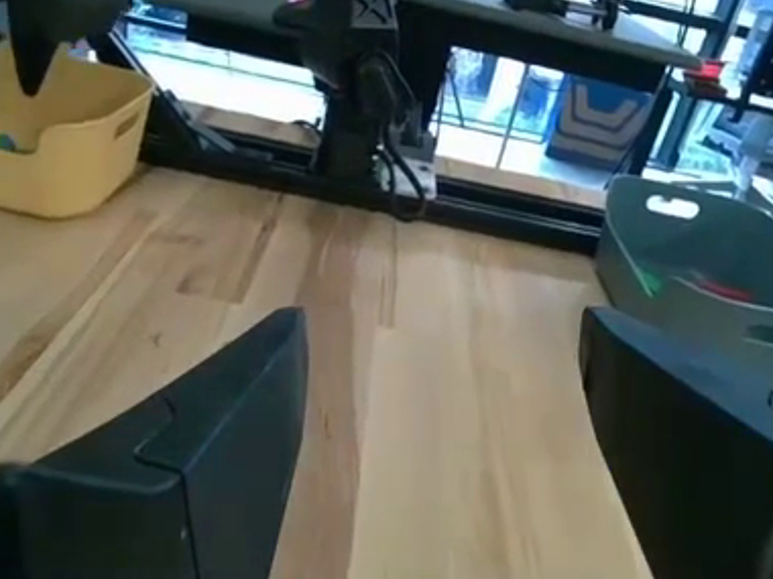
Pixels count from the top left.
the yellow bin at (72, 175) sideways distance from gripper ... 23 centimetres left
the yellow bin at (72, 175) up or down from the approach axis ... down
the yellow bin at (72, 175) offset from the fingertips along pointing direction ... 34 centimetres
